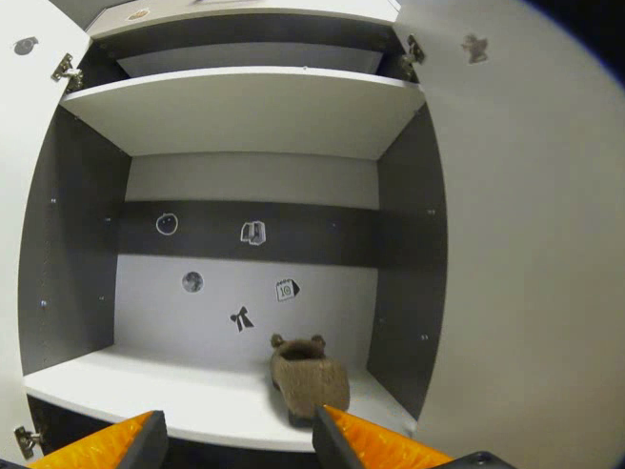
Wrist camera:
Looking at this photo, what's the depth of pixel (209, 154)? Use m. roughly 0.560 m
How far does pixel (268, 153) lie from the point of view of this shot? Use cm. roughly 57.2 cm
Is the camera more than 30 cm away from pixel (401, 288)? yes
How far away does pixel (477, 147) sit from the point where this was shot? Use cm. roughly 24.3 cm
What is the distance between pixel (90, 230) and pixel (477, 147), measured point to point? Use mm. roughly 545 mm
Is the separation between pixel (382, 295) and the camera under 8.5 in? no
